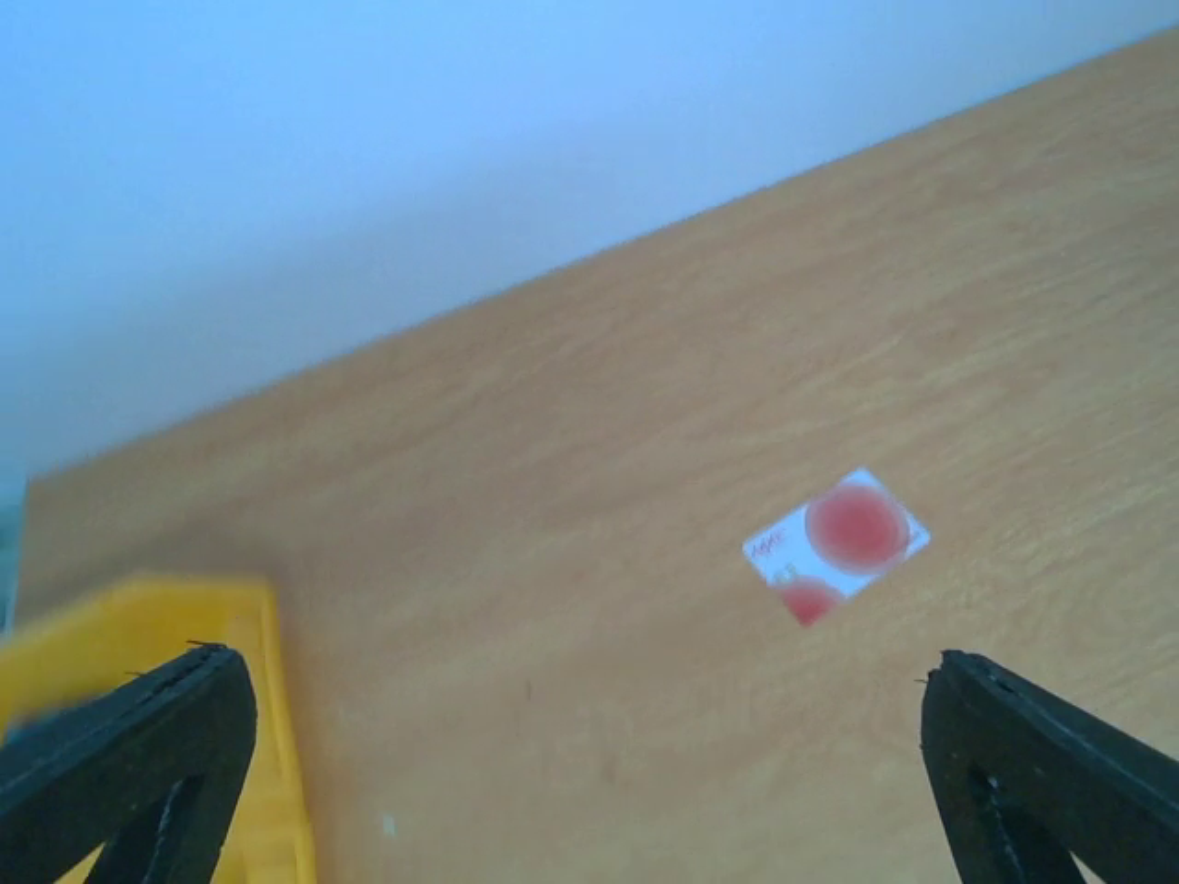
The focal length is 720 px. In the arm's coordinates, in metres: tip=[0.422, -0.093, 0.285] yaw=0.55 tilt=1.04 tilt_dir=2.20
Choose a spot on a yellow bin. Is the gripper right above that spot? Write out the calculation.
Yellow bin: at (148, 627)
Where the gripper would land: (676, 845)
Offset right in the image ≈ -0.263 m
Offset up in the image ≈ 0.094 m
Image right, in the arm's axes = (cos(yaw), sin(yaw)) = (cos(0.55), sin(0.55)) = (0.853, 0.523)
Image up, in the arm's axes = (-sin(yaw), cos(yaw)) = (-0.523, 0.853)
Move = offset right × image right + offset up × image up = -0.263 × (0.853, 0.523) + 0.094 × (-0.523, 0.853) = (-0.274, -0.057) m
New position = tip + move = (0.422, -0.093) + (-0.274, -0.057) = (0.148, -0.150) m
Distance to move = √((-0.274)² + (-0.057)²) = 0.280 m
Lined up (within 0.02 m)? 0.280 ≥ 0.02, so no
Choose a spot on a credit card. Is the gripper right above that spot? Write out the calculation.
Credit card: at (839, 546)
Where the gripper would land: (676, 845)
Offset right in the image ≈ 0.094 m
Offset up in the image ≈ 0.140 m
Image right, in the arm's axes = (cos(yaw), sin(yaw)) = (cos(0.55), sin(0.55)) = (0.853, 0.523)
Image up, in the arm's axes = (-sin(yaw), cos(yaw)) = (-0.523, 0.853)
Move = offset right × image right + offset up × image up = 0.094 × (0.853, 0.523) + 0.140 × (-0.523, 0.853) = (0.007, 0.169) m
New position = tip + move = (0.422, -0.093) + (0.007, 0.169) = (0.429, 0.076) m
Distance to move = √(0.007² + 0.169²) = 0.169 m
Lined up (within 0.02 m)? 0.169 ≥ 0.02, so no
